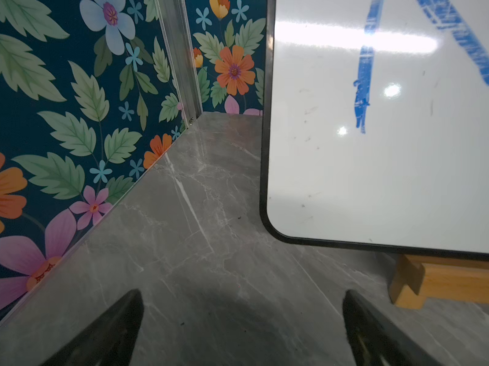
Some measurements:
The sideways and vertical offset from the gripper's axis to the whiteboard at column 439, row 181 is 12 cm to the right and 3 cm up.
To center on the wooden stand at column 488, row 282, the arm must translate right.
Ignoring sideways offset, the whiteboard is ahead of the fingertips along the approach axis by 5 cm.
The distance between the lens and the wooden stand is 12 cm.
